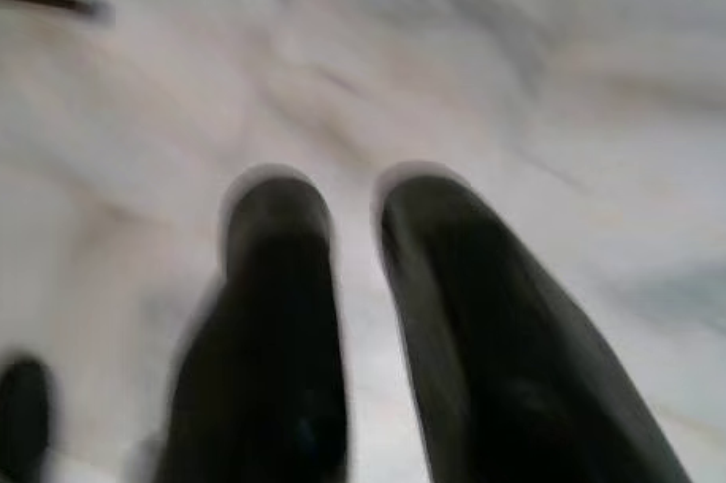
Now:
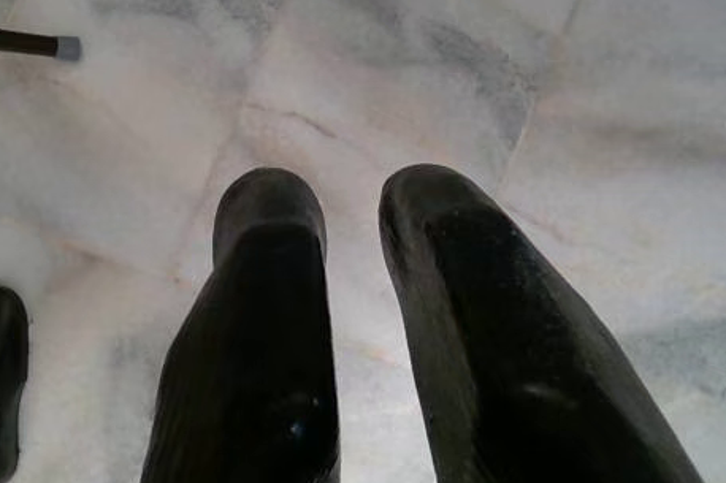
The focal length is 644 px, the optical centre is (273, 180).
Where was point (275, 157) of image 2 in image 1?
[300, 112]
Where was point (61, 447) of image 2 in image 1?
[92, 403]
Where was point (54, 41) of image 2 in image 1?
[81, 0]
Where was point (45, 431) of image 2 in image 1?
[76, 387]
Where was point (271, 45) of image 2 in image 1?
[295, 4]
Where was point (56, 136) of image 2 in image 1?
[83, 94]
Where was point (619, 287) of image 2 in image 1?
[637, 236]
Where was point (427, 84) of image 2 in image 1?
[447, 41]
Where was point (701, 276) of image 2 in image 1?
[716, 224]
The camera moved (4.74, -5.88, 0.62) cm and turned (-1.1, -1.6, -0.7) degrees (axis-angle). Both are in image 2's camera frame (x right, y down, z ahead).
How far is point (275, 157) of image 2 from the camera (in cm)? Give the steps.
Match in image 1: (300, 112)
Lens distortion: small
Without the rotation = (300, 112) rotated by (1.1, 1.6, 0.7) degrees = (319, 100)
Parallax in y = 100 − 157 = -57 px
Pixels from centre = 100 − 180 = -80 px
Depth = (focal length × move down − pixels from centre × move ahead) ÷ parallax = (644 × (-5.88) − (-80) × 0.62) ÷ (-57) = (-3786.72 − (-49.6)) ÷ (-57) = -3737.12 ÷ (-57) = 65.6 cm
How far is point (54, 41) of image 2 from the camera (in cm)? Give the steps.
Match in image 1: (81, 0)
Lens distortion: small
Without the rotation = (81, 0) rotated by (1.1, 1.6, 0.7) degrees = (102, -14)
Parallax in y = -14 − 41 = -55 px
Pixels from centre = -14 − 180 = -194 px
Depth = (focal length × move down − pixels from centre × move ahead) ÷ parallax = (644 × (-5.88) − (-194) × 0.62) ÷ (-55) = (-3786.72 − (-120.28)) ÷ (-55) = -3666.44 ÷ (-55) = 66.7 cm
